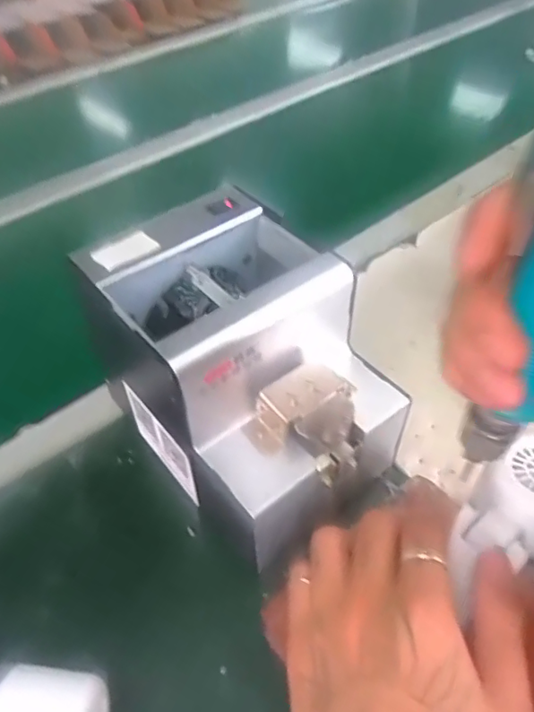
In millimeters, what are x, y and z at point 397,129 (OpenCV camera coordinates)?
(326, -567, 1398)

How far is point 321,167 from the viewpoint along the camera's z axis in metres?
1.520

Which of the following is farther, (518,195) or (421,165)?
(421,165)

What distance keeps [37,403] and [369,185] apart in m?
1.227

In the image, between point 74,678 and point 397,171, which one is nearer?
point 74,678

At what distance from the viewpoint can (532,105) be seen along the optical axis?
4.164ft

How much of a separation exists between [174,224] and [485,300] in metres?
0.213

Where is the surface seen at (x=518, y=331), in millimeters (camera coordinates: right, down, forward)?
(86, -8, 191)

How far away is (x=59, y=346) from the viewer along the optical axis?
0.670 meters

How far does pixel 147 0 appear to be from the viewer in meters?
1.071

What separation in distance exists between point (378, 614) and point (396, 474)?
16.4cm

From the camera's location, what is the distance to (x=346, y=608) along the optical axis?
24.3 cm

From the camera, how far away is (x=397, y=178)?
61.94 inches

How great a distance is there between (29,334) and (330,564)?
51.4 centimetres

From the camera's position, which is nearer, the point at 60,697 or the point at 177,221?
the point at 60,697

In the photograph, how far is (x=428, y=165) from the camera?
150.7 centimetres

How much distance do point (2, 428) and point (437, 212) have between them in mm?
557

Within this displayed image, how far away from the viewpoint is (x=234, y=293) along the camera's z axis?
397 mm

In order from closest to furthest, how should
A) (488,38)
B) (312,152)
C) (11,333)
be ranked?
(11,333), (488,38), (312,152)

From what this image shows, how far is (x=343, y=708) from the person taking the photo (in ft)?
0.737

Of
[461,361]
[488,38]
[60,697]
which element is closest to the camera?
[461,361]

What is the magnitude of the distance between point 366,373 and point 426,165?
4.353ft

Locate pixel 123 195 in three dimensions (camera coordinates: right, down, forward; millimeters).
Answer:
(-182, -204, 708)
